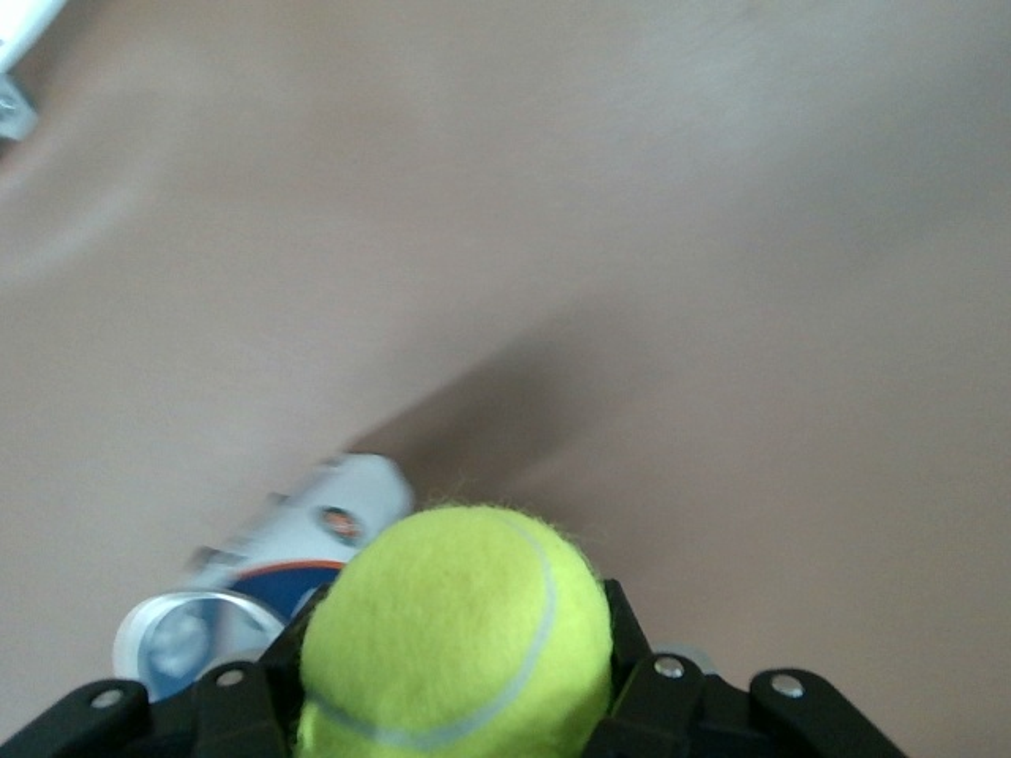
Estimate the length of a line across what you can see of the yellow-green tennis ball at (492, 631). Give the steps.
Real size ≈ 6.4 cm
Opposite edges: (307, 631), (610, 631)
Apparent size = 610 - 307 = 303 px
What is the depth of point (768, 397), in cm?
39.9
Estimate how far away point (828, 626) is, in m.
0.433
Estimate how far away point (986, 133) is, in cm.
34.7
